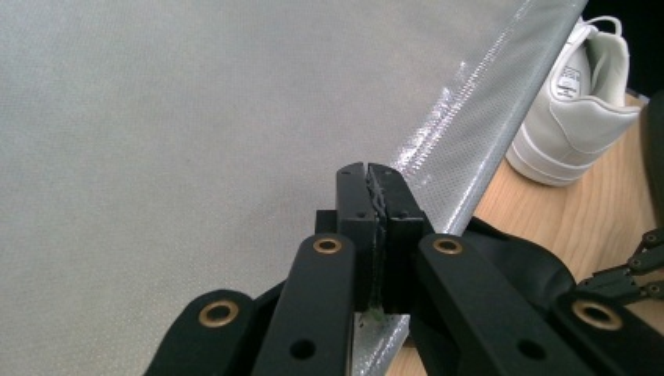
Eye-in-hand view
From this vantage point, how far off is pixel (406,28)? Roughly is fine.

around 16 centimetres

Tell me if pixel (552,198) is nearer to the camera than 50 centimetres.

yes

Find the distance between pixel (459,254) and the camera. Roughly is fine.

around 7 centimetres

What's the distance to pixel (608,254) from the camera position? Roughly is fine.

around 33 centimetres

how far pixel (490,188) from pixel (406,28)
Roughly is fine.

around 24 centimetres

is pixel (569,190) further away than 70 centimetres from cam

no

